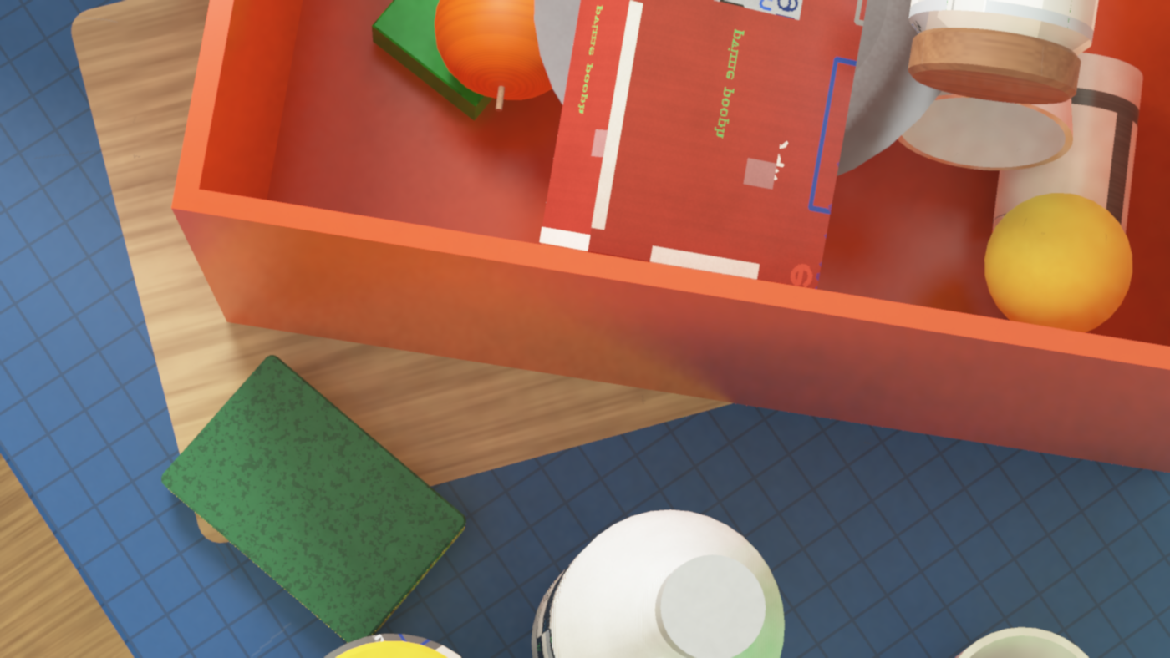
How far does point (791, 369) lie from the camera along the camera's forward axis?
0.882 m

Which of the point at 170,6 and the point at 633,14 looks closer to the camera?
the point at 633,14

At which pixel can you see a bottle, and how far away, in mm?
(658,603), 674 mm

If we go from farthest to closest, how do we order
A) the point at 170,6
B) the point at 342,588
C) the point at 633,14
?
the point at 170,6
the point at 342,588
the point at 633,14

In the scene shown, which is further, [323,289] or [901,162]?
[901,162]

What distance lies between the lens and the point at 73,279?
97.5 centimetres

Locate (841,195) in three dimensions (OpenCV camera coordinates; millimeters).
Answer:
(109, -57, 999)

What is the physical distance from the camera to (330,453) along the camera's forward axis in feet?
3.093

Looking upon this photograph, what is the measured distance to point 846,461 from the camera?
98.4 centimetres

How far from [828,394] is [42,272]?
1.076 ft

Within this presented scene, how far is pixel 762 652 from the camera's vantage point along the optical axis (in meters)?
0.763

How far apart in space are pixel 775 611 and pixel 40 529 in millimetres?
974

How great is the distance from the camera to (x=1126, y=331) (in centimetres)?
99.8

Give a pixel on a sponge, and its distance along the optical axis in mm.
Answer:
(314, 501), 939 mm

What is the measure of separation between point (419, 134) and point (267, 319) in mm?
105

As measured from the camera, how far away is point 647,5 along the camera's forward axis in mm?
796

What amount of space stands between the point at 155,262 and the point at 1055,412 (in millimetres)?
372

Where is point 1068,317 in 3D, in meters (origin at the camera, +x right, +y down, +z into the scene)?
(0.185, -0.004, 0.902)

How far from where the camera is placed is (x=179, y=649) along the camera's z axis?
953mm
